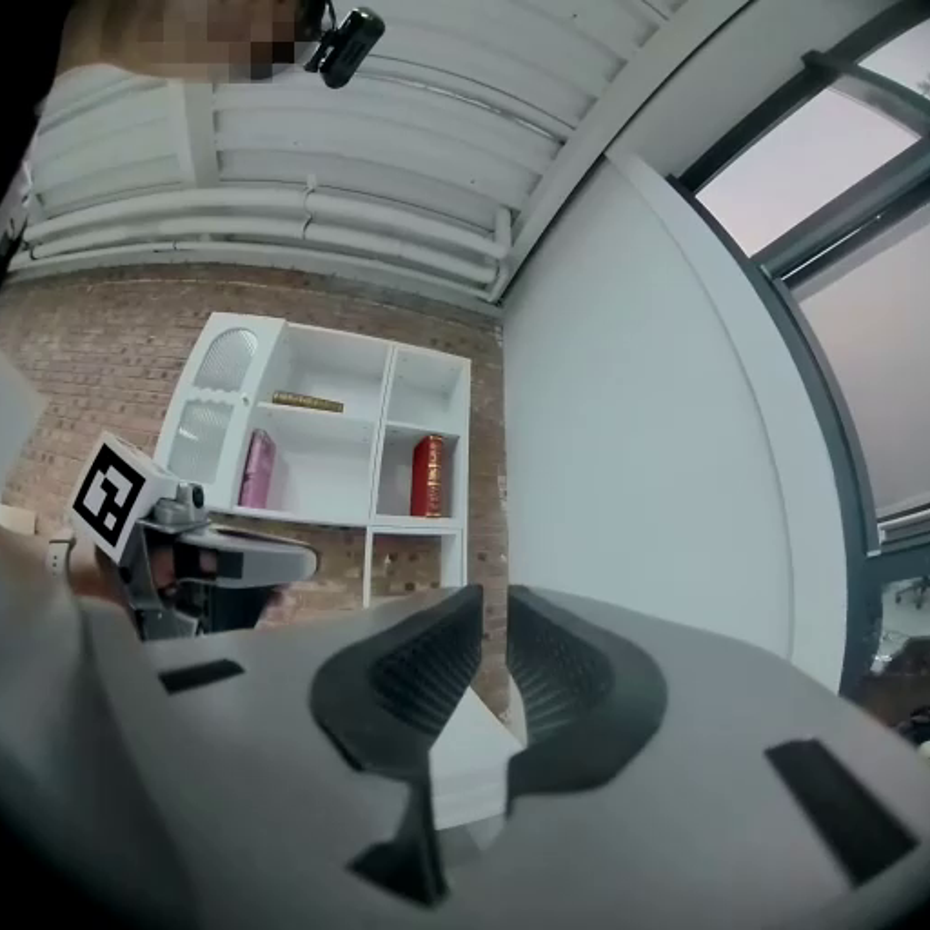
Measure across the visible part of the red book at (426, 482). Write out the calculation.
True span ≈ 26.3 cm
Edge pixels: (426, 436), (426, 516)
Apparent span = 516 - 436 = 80 px
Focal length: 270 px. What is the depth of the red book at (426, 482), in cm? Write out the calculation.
Distance = focal length * true span / apparent span = 270 * 26.3 / 80 = 88.8 cm
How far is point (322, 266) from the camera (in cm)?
112.4
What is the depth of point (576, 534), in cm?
83.6
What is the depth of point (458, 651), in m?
0.091
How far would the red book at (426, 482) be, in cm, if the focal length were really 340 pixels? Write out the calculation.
Distance = focal length * true span / apparent span = 340 * 26.3 / 80 = 111.8 cm
